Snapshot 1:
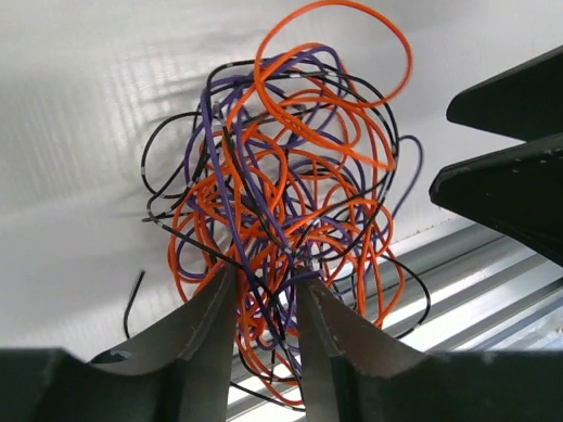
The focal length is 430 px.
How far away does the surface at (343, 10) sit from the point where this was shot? about 206mm
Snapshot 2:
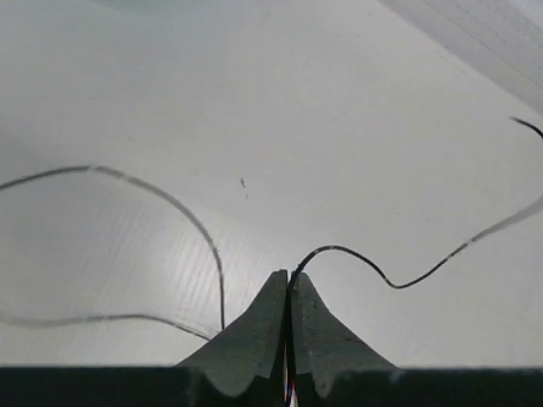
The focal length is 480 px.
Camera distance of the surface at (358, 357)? about 79mm
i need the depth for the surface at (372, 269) about 387mm
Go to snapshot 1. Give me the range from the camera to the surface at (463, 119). about 179mm
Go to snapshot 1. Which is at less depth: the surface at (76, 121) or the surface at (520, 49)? the surface at (76, 121)
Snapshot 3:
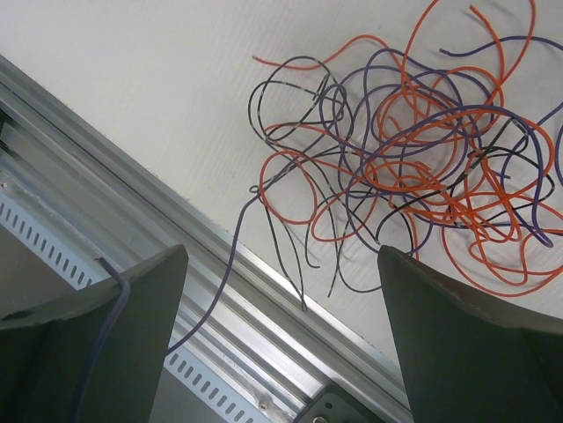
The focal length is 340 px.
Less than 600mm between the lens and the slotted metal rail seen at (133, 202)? yes
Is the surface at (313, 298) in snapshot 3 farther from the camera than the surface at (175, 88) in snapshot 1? yes
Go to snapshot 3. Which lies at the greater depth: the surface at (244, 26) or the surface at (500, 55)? the surface at (244, 26)
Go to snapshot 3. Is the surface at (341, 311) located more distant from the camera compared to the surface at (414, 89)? yes
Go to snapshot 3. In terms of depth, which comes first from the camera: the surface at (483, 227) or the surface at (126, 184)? the surface at (483, 227)
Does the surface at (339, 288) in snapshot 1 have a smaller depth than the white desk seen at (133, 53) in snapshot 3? yes
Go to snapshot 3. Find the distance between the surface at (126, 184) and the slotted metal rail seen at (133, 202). about 18mm
